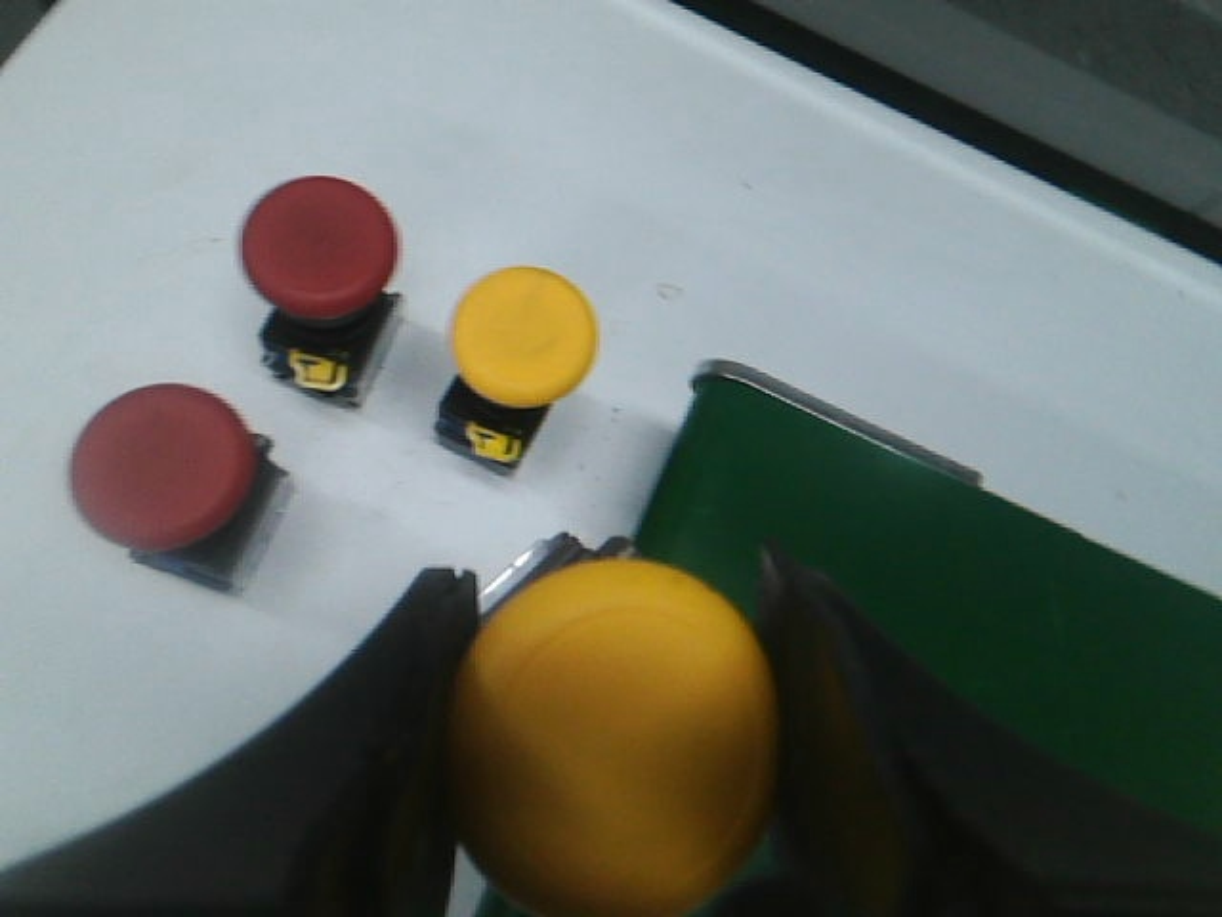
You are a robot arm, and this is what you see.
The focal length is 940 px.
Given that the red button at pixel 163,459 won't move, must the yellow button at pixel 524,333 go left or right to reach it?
left
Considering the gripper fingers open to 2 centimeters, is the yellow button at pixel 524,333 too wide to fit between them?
yes
